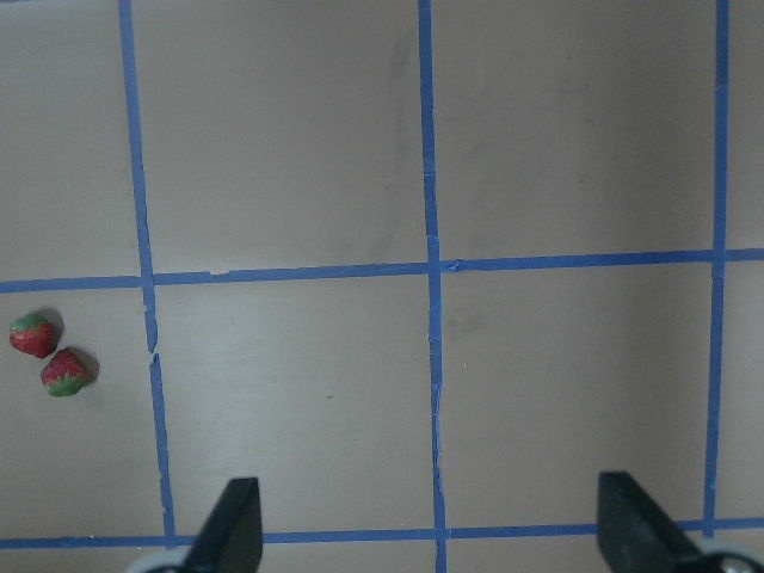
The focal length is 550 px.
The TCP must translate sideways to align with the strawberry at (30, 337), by 31 cm left.
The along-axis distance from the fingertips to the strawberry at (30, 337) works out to 29 cm.
